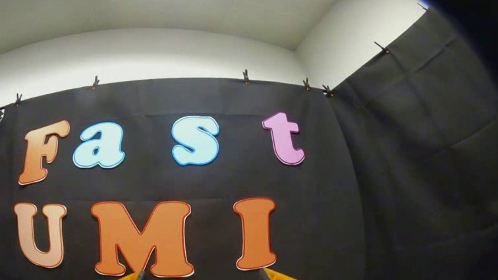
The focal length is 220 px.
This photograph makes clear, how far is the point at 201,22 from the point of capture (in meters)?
2.196

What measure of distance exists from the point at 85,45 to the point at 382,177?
112.11 inches

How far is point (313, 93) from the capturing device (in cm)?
131.1

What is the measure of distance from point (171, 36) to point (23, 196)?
224.1cm

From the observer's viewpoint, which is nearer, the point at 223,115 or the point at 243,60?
the point at 223,115

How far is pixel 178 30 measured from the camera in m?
2.195

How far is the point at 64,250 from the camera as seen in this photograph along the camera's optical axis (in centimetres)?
47.8

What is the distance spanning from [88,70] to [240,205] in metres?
1.884

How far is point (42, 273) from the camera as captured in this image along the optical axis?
1.246 feet

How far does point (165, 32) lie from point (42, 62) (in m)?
1.427

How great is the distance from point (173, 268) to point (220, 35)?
2635mm

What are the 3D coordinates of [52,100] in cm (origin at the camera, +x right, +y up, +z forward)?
(-109.0, 35.6, 86.0)

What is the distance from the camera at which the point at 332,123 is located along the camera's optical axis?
1185mm

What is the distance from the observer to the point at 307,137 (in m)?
1.066

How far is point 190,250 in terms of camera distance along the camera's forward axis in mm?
628

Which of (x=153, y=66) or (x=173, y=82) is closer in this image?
(x=173, y=82)

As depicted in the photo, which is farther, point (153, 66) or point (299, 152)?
point (153, 66)

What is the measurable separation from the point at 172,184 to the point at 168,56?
1.668 metres

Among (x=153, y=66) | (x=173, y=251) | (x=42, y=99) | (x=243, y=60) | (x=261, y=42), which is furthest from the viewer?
(x=261, y=42)

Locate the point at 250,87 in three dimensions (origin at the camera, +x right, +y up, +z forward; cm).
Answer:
(2.3, 33.8, 117.9)

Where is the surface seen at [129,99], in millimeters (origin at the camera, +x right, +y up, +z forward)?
(-569, 262, 951)

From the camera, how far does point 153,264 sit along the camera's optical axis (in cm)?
55.5

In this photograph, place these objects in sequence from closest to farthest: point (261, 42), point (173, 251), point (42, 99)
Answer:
1. point (173, 251)
2. point (42, 99)
3. point (261, 42)
